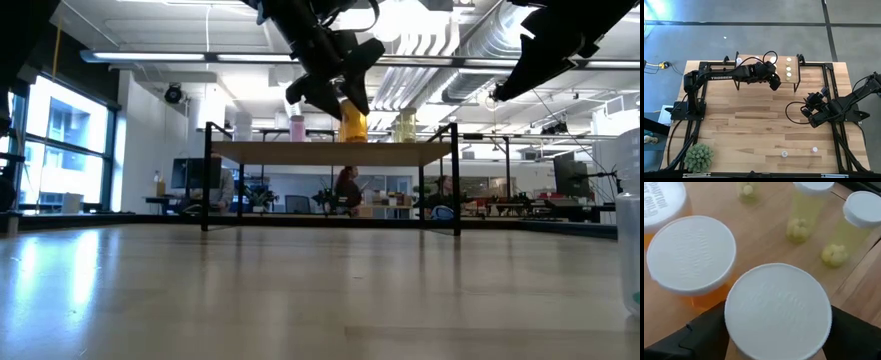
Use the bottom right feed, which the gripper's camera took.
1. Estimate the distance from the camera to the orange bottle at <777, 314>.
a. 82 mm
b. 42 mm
a.
